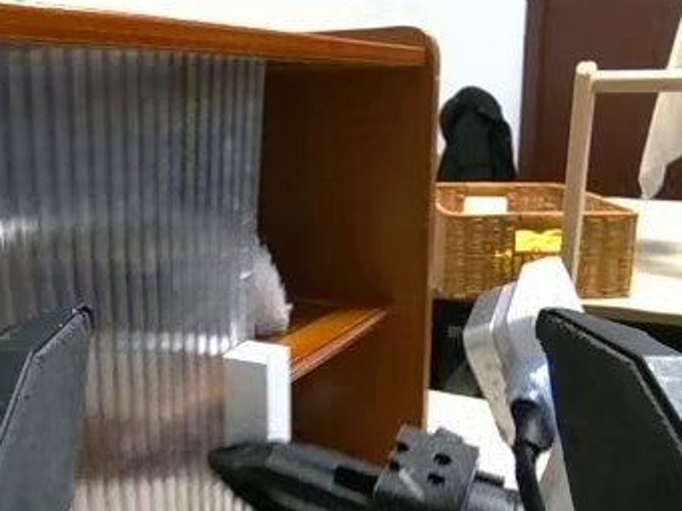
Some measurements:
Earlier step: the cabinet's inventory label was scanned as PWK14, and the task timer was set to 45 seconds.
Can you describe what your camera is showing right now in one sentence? A brown wooden cabinet with a ribbed translucent panel across its front stands close to my gripper, with a woven basket on a table in the background.
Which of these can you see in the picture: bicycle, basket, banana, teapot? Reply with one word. Basket
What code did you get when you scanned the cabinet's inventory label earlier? The label was scanned as PWK14.
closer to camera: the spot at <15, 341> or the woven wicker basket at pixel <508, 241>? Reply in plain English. The spot at <15, 341>.
